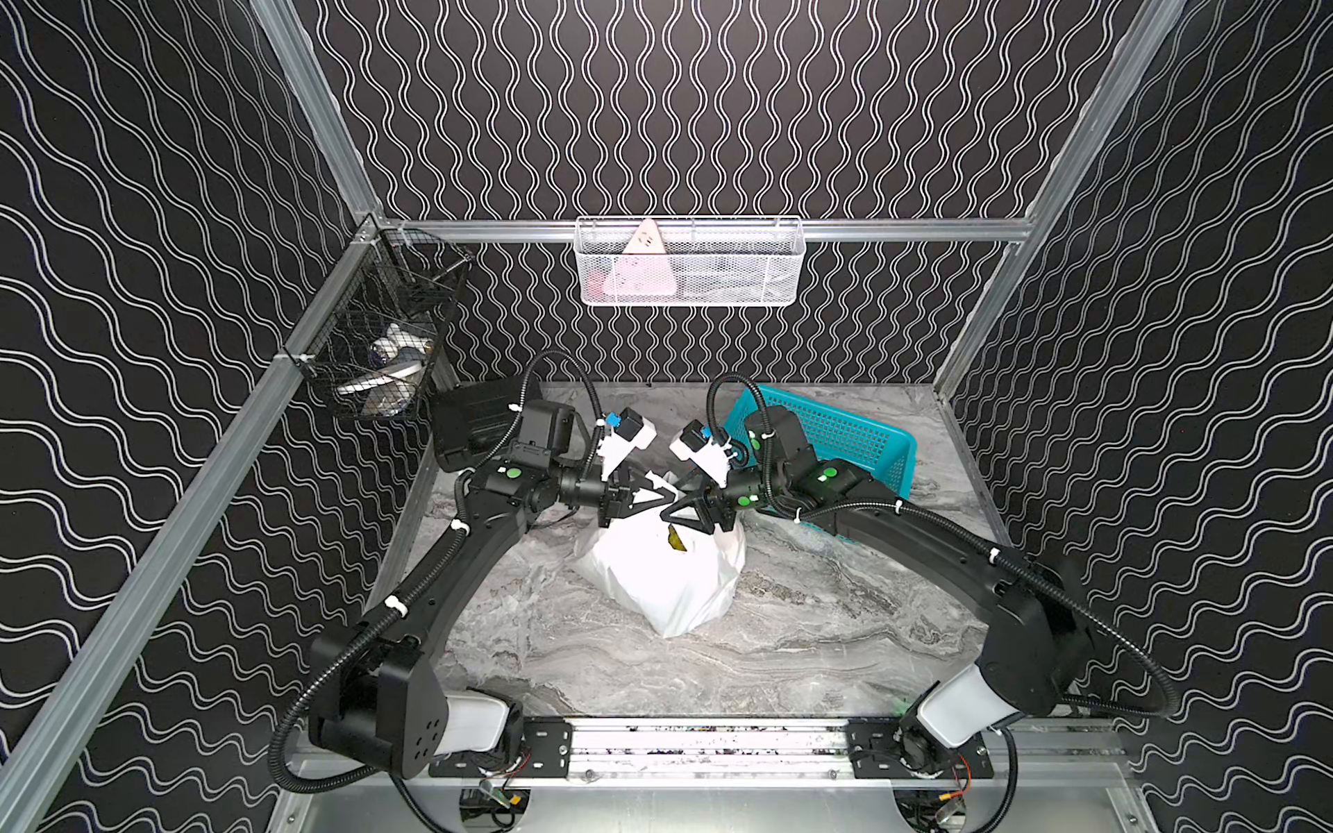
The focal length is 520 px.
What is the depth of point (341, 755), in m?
0.433
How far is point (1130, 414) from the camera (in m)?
0.742
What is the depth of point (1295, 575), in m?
0.537
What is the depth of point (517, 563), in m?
0.950
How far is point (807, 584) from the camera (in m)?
0.923
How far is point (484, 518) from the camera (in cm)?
53.2
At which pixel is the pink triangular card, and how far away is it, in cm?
(643, 267), 90.5 cm
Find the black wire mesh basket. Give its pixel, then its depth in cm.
(372, 345), 85.8 cm
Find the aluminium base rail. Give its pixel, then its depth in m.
(603, 753), 0.770 m
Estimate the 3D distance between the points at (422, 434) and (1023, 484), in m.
1.236
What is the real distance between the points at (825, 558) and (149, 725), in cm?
93.7
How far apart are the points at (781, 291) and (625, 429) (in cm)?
45.2
